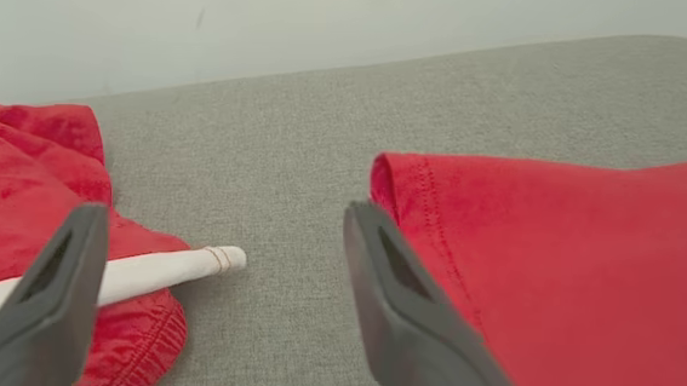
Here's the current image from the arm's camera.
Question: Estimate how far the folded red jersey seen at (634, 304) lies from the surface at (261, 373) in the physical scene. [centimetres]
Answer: Roughly 14cm in a straight line.

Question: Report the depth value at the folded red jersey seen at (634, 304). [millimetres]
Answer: The folded red jersey seen at (634, 304) sits about 234mm away.

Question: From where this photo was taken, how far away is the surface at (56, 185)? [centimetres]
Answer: It's 25cm away.

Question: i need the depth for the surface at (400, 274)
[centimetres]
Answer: The camera is 10cm from the surface at (400, 274).

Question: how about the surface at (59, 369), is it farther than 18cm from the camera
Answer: No.

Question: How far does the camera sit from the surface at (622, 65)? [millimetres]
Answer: It's 457mm away.

